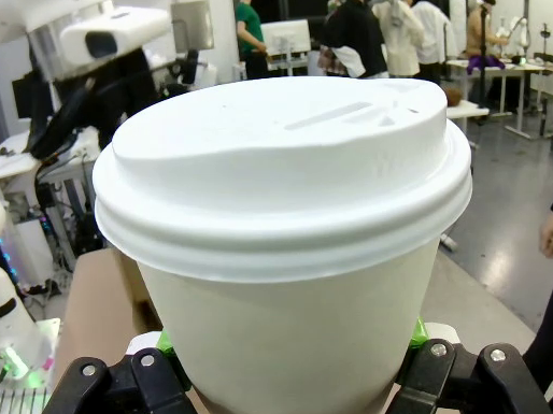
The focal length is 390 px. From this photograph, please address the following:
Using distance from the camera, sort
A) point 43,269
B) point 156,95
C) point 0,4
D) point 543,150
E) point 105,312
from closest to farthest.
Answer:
point 0,4
point 156,95
point 105,312
point 43,269
point 543,150

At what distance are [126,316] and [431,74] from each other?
14.010ft

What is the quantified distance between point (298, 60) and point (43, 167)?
3.892 m

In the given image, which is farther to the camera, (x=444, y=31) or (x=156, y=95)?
(x=444, y=31)

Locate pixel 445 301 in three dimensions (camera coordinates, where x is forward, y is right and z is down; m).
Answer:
(1.819, 0.858, 0.483)

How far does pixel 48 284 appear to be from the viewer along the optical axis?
2.240 meters

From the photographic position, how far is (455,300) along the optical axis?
181.4 centimetres

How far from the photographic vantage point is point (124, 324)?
68.8 centimetres

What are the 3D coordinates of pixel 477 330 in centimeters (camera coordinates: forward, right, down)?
(160.6, 94.0, 58.4)

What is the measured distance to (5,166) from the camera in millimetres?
1939

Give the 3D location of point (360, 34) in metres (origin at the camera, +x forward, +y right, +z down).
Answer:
(2.743, 0.650, -1.311)

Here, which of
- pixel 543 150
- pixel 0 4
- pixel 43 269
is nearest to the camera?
pixel 0 4

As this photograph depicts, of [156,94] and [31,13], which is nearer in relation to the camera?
[31,13]

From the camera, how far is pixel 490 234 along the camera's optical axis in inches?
90.52

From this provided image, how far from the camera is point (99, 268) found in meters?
0.859

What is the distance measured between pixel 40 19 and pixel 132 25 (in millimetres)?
84

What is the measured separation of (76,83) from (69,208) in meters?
2.357

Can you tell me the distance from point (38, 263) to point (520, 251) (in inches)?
120.66

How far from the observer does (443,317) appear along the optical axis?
5.689 ft

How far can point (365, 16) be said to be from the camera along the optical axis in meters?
2.729

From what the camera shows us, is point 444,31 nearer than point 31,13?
No

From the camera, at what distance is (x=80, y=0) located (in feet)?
0.872

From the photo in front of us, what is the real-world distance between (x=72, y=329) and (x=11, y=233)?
70.40 inches
